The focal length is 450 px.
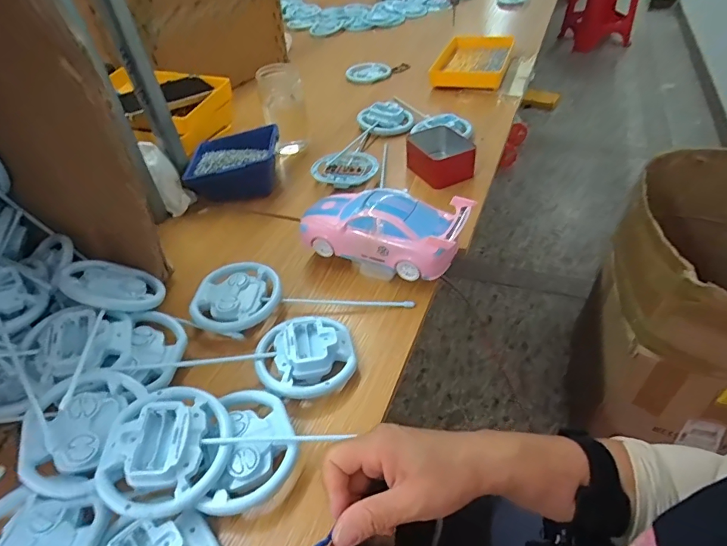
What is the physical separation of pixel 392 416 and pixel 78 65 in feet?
3.311

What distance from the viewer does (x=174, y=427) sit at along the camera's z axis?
1.200ft

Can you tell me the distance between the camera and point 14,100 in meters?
0.465

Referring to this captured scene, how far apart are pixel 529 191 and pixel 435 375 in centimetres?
87.6

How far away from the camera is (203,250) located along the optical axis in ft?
2.138

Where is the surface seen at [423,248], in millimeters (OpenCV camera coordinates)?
(64, -26, 478)

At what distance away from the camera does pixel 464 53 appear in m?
0.870

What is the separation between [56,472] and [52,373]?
0.306 ft

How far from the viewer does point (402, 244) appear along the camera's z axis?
49.2 centimetres

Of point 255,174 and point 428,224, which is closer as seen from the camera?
point 428,224

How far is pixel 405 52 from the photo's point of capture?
46.43 inches

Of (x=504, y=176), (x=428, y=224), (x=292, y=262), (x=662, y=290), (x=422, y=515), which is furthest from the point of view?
(x=504, y=176)

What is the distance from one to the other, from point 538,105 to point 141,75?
172.7cm

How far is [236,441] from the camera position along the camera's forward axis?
1.232 feet

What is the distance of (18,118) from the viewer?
48.0 cm

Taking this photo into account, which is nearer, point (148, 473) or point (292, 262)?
point (148, 473)

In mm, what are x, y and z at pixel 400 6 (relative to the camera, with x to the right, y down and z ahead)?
(96, -691, 1171)

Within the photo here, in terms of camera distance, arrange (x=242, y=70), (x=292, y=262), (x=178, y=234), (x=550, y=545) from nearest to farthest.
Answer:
(x=550, y=545) → (x=292, y=262) → (x=178, y=234) → (x=242, y=70)

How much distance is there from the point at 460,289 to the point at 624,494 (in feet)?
3.788

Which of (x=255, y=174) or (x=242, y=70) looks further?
(x=242, y=70)

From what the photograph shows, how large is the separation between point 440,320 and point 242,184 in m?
0.892

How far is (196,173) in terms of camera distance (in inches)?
26.77

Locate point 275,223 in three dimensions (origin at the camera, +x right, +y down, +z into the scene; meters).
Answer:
(-0.127, -0.071, 0.650)
